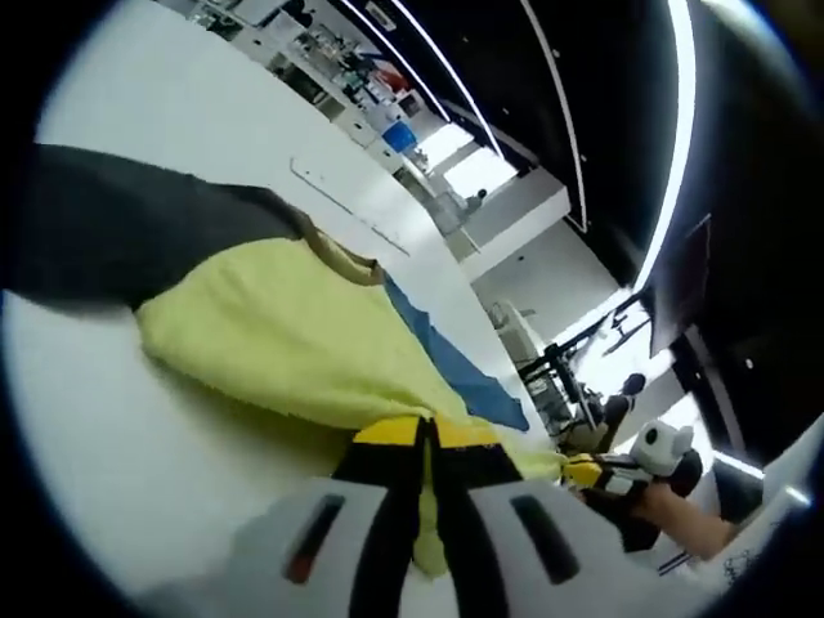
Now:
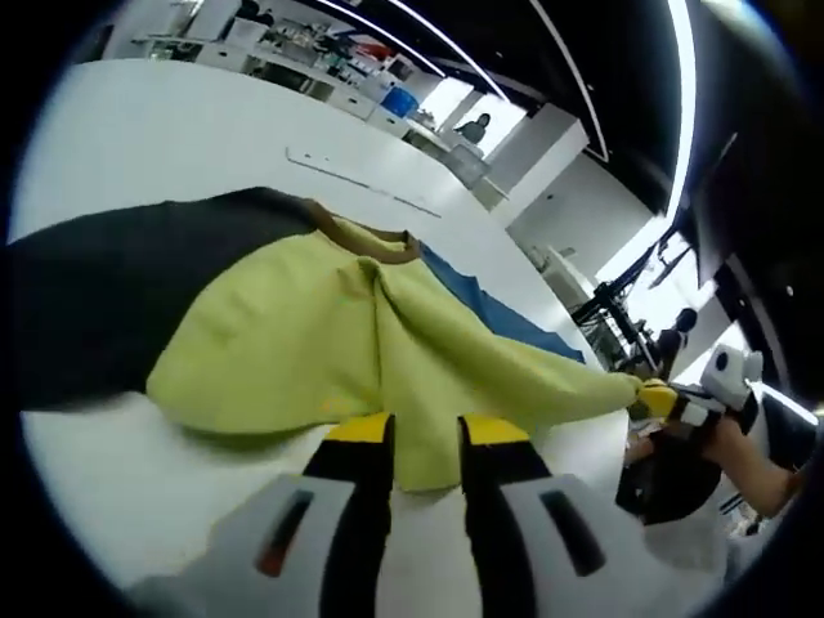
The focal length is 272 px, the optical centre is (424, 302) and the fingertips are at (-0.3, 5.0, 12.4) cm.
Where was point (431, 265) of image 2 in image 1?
[390, 293]
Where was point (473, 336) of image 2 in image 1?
[415, 364]
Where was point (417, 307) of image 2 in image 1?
[371, 326]
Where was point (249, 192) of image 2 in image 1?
[257, 190]
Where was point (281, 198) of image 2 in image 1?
[281, 204]
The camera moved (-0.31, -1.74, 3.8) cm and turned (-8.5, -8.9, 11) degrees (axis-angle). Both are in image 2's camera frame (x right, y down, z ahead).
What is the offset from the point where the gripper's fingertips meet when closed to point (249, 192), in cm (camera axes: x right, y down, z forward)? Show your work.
In image 1: (257, 190)
Lens distortion: too large to triangulate
Depth by eye ≈ 17.9 cm
Right of the camera ≈ -14.6 cm
Down from the camera ≈ -9.2 cm
Offset = (right, down, depth) − fingertips = (-14.6, -9.2, 17.9) − (-0.3, 5.0, 12.4) = (-14.3, -14.2, 5.5) cm
Would closing now pinch that exact spot? no
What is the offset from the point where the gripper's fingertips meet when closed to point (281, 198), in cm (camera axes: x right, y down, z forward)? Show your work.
In image 1: (281, 204)
Lens distortion: too large to triangulate
Depth by eye ≈ 19.7 cm
Right of the camera ≈ -12.2 cm
Down from the camera ≈ -8.8 cm
Offset = (right, down, depth) − fingertips = (-12.2, -8.8, 19.7) − (-0.3, 5.0, 12.4) = (-11.9, -13.8, 7.3) cm
Would closing now pinch that exact spot? no
